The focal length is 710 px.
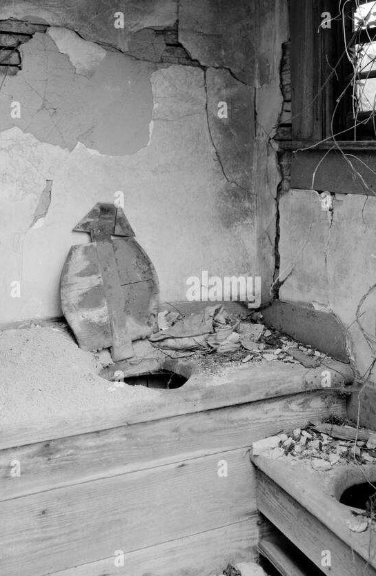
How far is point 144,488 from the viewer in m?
2.76

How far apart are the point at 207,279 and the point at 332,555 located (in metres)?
1.88

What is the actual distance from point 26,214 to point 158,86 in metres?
0.97

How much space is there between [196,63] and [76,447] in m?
2.22

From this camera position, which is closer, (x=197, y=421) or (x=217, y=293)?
(x=197, y=421)

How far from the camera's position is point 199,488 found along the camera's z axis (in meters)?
2.86

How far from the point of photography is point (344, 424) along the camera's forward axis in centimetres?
311

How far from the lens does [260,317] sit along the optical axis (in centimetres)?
399

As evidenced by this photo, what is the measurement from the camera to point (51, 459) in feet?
8.60

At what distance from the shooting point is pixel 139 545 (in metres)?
2.76

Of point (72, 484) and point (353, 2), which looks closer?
point (72, 484)

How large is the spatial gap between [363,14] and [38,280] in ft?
6.45

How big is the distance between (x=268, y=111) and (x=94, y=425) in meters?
2.05

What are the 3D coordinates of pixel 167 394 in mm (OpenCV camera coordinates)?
(-84, 436, 2873)

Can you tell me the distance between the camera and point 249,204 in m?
4.03

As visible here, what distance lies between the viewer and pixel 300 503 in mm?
2562

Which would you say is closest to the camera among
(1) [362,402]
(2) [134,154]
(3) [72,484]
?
(3) [72,484]

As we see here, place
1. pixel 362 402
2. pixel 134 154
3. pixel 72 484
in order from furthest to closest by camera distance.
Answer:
pixel 134 154 > pixel 362 402 > pixel 72 484

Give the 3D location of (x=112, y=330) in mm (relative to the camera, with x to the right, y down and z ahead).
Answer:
(-368, 208, 3494)

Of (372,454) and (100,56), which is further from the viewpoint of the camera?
(100,56)

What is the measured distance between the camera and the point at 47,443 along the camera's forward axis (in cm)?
261

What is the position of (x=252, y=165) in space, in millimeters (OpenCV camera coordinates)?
(368, -688, 4029)

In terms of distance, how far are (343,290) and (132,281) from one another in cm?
107
